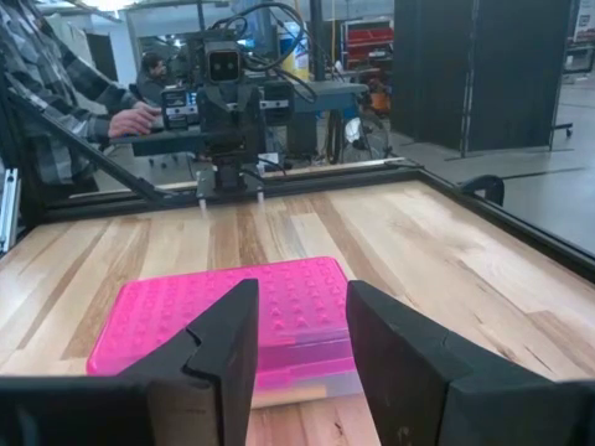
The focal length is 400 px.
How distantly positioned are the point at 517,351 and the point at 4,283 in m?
0.60

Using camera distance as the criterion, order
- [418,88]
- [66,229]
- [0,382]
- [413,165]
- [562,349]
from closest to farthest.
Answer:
[0,382]
[562,349]
[66,229]
[413,165]
[418,88]

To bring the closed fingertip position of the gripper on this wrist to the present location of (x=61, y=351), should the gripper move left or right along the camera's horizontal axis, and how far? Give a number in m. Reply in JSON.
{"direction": "left", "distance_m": 0.231}

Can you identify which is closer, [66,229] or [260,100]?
[260,100]

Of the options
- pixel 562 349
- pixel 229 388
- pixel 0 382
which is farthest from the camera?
pixel 562 349

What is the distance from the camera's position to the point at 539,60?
3.99 metres

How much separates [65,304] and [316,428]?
33.3cm

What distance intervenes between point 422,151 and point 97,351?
186.24 inches

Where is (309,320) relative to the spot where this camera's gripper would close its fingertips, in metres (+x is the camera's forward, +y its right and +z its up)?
(0.195, 0.007, -0.054)

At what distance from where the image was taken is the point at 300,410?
299mm

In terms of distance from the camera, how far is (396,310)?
8.6 centimetres

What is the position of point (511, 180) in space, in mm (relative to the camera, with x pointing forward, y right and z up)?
(3587, 1825, 366)

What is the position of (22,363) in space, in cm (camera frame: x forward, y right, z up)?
(35.5, -25.9, -13.3)

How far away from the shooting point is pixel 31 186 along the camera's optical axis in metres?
0.68

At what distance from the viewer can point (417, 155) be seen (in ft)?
14.77

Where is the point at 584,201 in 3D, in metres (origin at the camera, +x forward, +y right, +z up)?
(3.045, 2.059, 0.155)

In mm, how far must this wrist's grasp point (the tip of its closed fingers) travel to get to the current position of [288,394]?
220

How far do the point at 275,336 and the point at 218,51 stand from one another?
416mm

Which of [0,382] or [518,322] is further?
[518,322]

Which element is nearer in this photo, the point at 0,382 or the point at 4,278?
the point at 0,382

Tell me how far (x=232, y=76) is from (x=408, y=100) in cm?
483.0

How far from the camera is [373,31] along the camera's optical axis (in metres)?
4.92

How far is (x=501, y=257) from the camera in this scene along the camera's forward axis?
0.50 meters

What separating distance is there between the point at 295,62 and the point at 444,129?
3.44 meters

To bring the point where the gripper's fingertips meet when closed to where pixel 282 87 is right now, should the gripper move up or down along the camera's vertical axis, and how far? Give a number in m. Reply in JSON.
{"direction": "up", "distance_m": 0.213}

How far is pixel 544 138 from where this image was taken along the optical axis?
14.116 ft

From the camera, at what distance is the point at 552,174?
363.7cm
